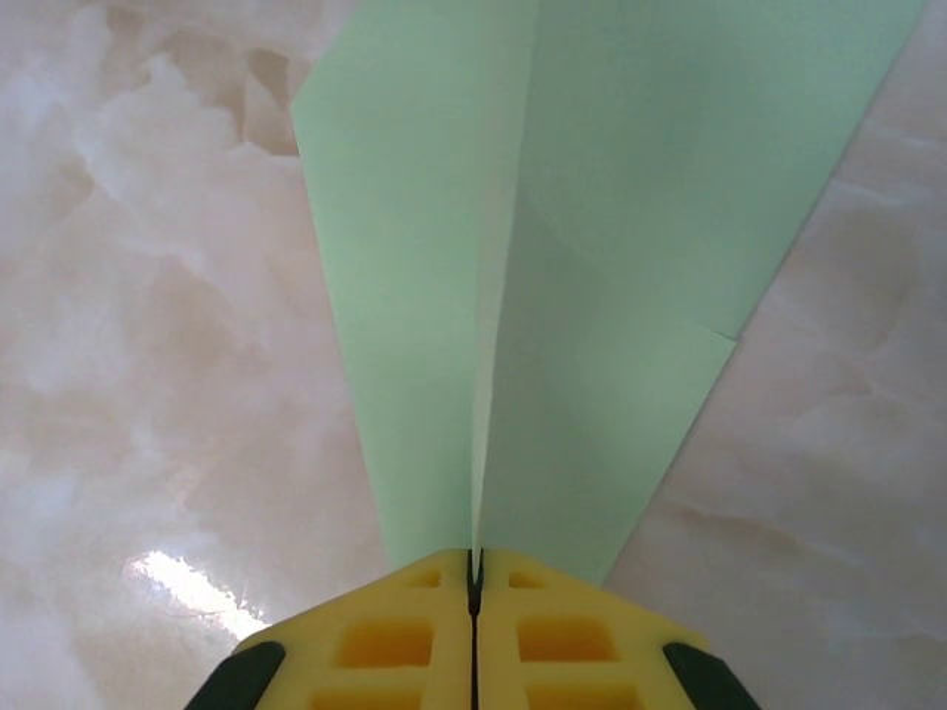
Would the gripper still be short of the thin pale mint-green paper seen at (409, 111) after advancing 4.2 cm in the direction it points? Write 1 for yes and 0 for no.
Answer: 1
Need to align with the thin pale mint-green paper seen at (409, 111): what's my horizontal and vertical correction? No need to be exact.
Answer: Left 1 cm, then up 7 cm
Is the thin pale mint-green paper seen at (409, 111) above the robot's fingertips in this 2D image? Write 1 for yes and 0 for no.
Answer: 1
